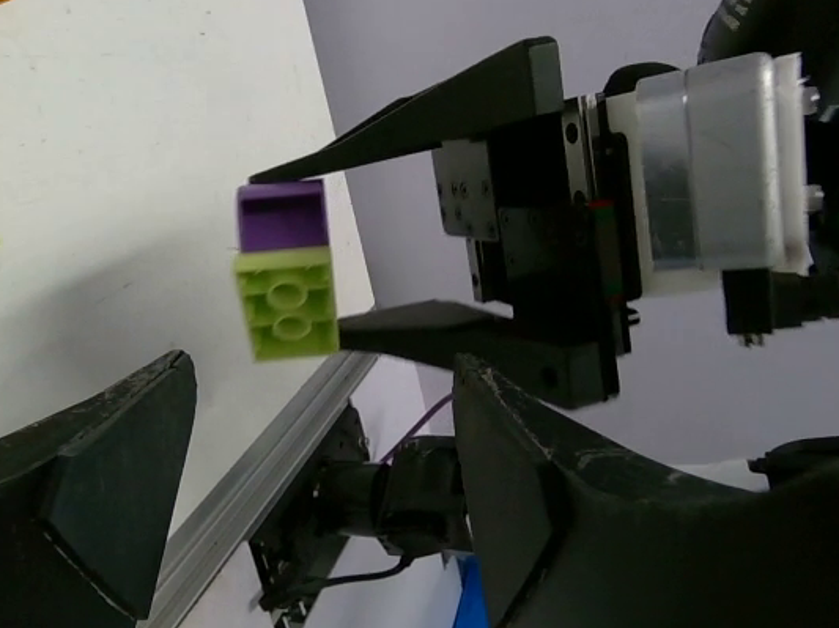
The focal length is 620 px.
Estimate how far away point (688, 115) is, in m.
0.123
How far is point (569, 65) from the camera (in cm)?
60.4
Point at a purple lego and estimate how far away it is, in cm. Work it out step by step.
Pixel: (280, 216)
Edge pixels: (237, 219), (325, 212)
Apparent size = √((325 - 237)² + (219 - 212)²) = 88 px
Physical size ≈ 3.2 cm
Depth = focal length × physical size / apparent size = 620 × 3.2 / 88 = 22.5 cm
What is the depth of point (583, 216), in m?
0.180
